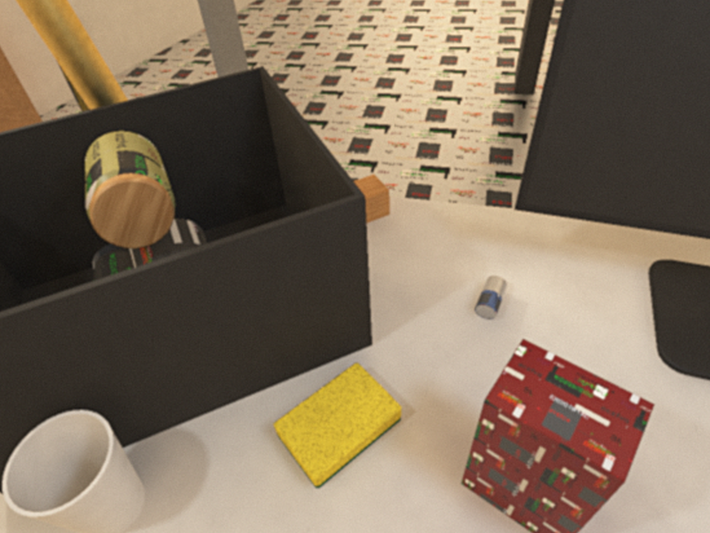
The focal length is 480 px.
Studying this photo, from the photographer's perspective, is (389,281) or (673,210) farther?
(389,281)

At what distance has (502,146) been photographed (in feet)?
8.20

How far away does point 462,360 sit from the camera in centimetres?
54.8

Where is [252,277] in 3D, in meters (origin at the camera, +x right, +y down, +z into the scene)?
(-0.089, 0.009, 0.414)

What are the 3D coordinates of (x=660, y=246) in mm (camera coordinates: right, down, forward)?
(403, -27, 653)

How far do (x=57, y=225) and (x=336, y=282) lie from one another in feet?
1.33

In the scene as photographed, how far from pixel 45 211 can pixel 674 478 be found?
74.4cm

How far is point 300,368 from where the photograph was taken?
1.757ft

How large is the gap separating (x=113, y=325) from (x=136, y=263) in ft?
0.40

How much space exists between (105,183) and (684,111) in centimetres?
50.0

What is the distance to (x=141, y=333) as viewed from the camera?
402 mm

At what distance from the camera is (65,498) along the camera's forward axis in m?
0.43

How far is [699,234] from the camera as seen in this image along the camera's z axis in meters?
0.49

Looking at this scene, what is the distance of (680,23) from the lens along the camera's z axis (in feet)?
1.22

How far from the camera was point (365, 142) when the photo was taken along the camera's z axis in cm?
259.7

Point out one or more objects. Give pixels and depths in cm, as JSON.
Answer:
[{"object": "cup", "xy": [69, 471], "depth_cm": 43.5}, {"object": "jar", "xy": [127, 190], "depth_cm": 42.0}, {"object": "battery", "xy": [490, 298], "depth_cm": 57.4}, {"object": "box", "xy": [554, 444], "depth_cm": 32.2}]

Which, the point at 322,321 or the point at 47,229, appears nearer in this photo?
the point at 322,321

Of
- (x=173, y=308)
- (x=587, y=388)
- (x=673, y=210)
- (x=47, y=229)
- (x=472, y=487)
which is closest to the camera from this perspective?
(x=587, y=388)
